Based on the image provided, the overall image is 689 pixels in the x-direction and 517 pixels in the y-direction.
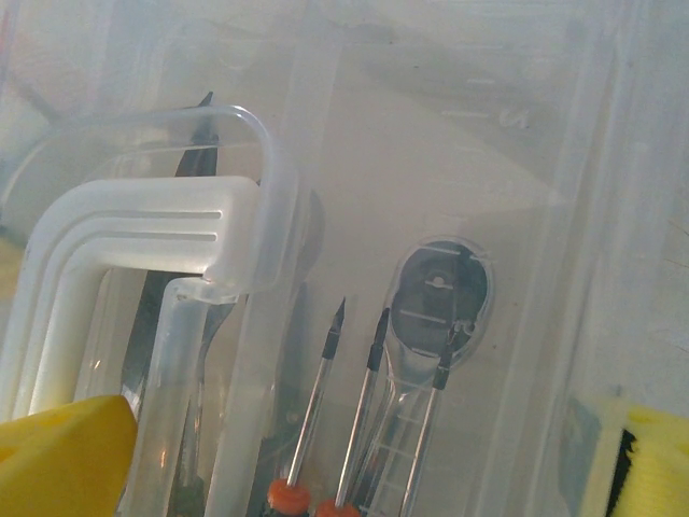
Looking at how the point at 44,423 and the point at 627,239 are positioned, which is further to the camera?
the point at 627,239

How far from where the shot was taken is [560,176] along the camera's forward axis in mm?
167

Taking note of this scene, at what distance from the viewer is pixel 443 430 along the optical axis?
17.5cm

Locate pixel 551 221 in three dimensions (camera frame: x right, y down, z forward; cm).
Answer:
(8.4, -1.5, 16.7)

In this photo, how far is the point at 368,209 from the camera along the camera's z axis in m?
0.190

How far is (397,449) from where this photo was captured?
17.8 cm

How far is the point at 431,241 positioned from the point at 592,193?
0.064 m

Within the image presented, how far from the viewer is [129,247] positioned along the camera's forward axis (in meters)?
0.105

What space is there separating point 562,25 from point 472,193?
0.076 metres

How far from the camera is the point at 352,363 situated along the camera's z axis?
18.8 centimetres

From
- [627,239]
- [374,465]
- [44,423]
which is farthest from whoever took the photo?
[374,465]

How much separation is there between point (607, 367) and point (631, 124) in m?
0.093

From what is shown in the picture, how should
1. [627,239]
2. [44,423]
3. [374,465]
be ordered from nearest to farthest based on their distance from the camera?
[44,423] < [627,239] < [374,465]

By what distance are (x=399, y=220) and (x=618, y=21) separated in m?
0.114

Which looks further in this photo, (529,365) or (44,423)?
(529,365)

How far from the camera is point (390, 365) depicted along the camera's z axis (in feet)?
0.597

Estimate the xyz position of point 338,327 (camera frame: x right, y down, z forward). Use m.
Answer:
(0.000, 0.031, 0.191)

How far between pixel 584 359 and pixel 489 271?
48 mm

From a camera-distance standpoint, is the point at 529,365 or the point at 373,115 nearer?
the point at 529,365

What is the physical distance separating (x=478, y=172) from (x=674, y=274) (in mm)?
80

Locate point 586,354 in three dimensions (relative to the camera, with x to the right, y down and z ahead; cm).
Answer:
(9.4, 3.6, 16.0)

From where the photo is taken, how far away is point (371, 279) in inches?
7.37

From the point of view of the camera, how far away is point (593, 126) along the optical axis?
0.164 meters
